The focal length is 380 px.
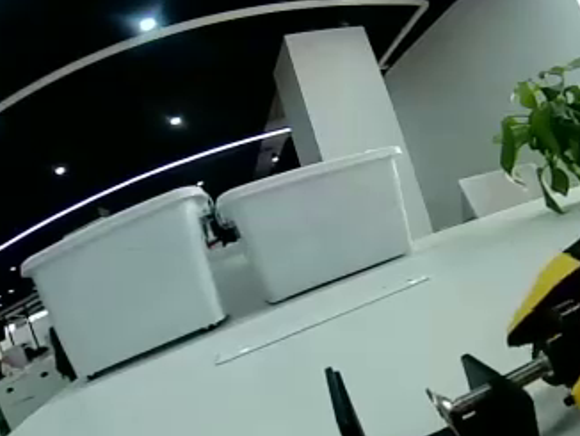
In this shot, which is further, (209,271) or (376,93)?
(376,93)

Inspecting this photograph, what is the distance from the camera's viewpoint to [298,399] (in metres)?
0.23

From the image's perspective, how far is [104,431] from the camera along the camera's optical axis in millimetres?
305

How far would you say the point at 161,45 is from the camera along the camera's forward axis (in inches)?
115.37

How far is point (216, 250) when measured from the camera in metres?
0.88

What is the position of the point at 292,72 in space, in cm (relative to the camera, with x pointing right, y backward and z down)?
(-3.3, -304.2, -124.1)

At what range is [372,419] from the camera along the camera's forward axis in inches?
6.72

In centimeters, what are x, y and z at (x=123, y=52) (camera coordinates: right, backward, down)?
(-150.0, -280.1, -145.5)

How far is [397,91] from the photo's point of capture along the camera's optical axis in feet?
14.14

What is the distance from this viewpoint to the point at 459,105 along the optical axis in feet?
10.61

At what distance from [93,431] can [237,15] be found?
301.4 cm

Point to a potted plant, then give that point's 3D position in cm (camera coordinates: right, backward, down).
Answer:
(571,130), at (52.3, -56.5, -19.9)

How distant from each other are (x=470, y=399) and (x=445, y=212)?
4.14 m

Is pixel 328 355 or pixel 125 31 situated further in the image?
pixel 125 31

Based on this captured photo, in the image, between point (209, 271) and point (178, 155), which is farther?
point (178, 155)

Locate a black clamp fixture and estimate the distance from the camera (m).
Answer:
(495, 427), 0.089 m

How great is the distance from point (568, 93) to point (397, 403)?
823 millimetres

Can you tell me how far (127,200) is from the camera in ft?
17.55

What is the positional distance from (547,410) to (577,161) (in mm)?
721
